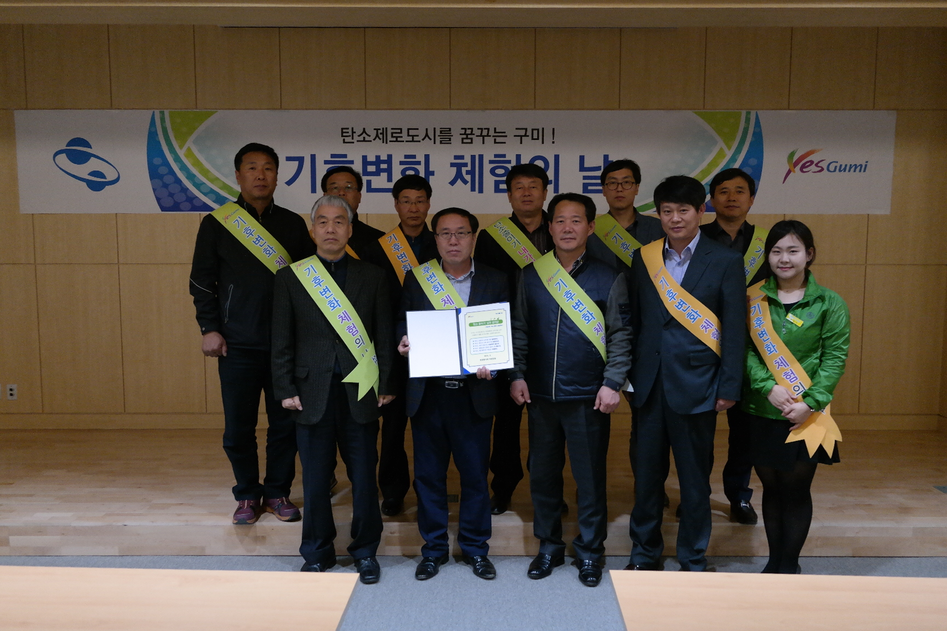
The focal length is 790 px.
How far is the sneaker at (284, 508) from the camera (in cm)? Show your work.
Opposite edges: (264, 509), (299, 509)
True size across the view ≈ 17.6 cm
Size in pixels = 299 - 264 = 35 px
Distance from the camera = focal length · true size / size in pixels = 790 · 17.6 / 35 = 397.3 cm
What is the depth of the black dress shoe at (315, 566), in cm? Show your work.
Opposite edges: (300, 568), (335, 564)
True size across the view ≈ 16.3 cm
Size in pixels = √((335 - 300)² + (568 - 564)²) = 35 px
Distance from the camera = focal length · true size / size in pixels = 790 · 16.3 / 35 = 367.9 cm
